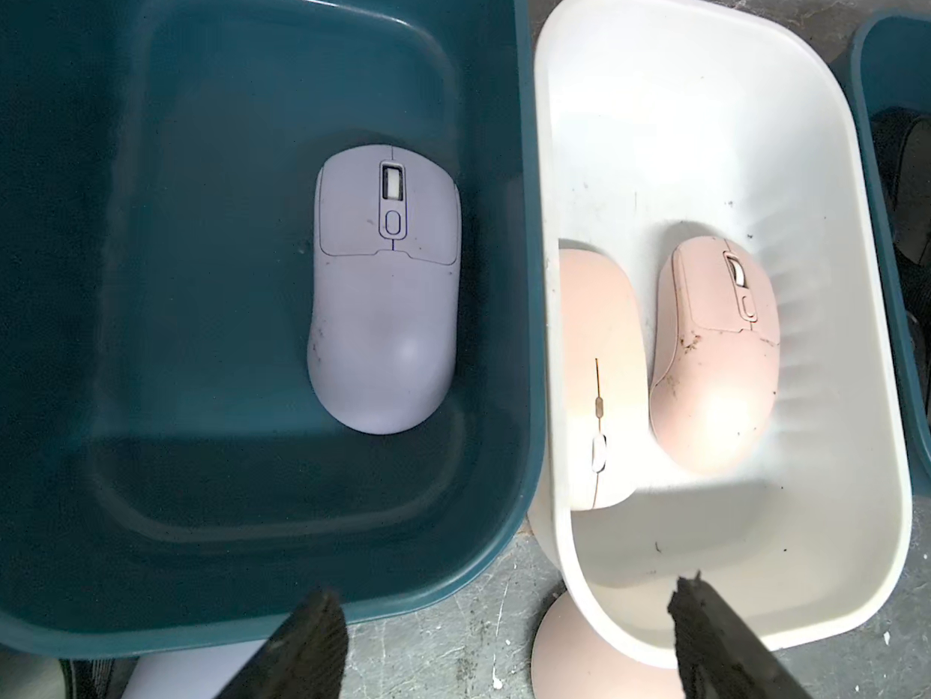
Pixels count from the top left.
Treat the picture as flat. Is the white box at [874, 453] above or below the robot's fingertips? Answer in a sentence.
In the picture, the white box at [874, 453] is above the robot's fingertips.
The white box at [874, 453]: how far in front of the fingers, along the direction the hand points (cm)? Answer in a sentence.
Looking down the gripper's axis, the fingertips are behind the white box at [874, 453] by 11.1cm.
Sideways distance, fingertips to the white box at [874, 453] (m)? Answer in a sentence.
Lining my fingers up with the white box at [874, 453] takes a sideways move of 0.157m to the right.
